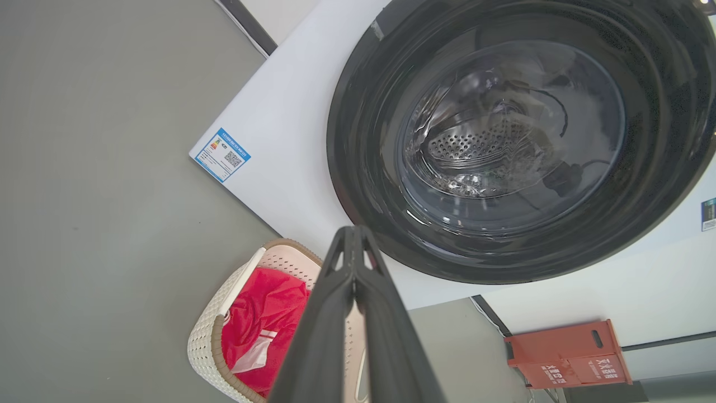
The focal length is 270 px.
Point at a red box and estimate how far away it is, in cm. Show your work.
Position in the image: (570, 353)
Opposite edges: (516, 367), (621, 351)
Size in pixels = sqrt((621 - 516)**2 + (367 - 351)**2) = 106 px
Physical size ~ 43.1 cm
Depth = focal length * physical size / size in pixels = 270 * 43.1 / 106 = 109.8 cm
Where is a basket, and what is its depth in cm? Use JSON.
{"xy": [210, 341], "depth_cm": 30.5}
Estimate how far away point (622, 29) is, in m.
0.250
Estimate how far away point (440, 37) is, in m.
0.296
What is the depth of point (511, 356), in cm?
129.7
